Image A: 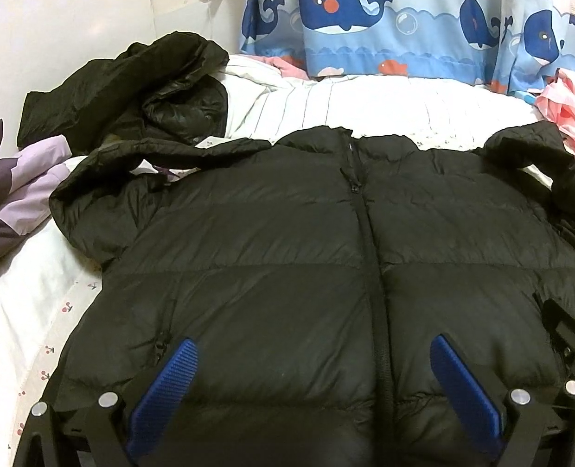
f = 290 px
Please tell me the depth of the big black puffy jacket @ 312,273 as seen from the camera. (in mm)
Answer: 209
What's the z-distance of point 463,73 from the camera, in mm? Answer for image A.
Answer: 724
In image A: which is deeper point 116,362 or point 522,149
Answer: point 522,149
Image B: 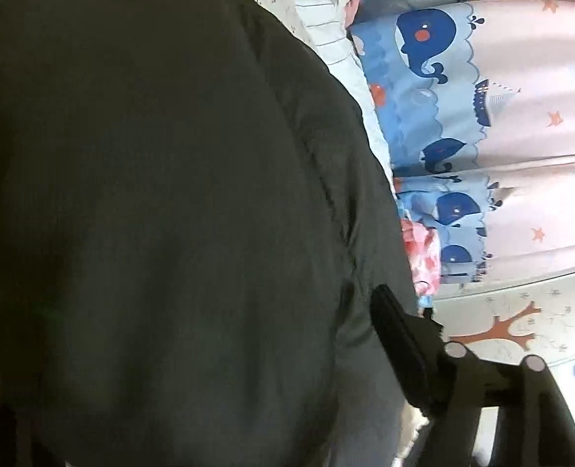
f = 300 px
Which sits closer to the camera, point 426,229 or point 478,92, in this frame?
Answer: point 478,92
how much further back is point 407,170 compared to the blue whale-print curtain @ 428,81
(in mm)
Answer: 306
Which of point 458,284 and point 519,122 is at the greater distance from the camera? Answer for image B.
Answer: point 458,284
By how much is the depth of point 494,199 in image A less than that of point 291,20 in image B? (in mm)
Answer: 172
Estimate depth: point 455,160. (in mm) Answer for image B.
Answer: 1117
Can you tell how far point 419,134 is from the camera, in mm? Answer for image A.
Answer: 506
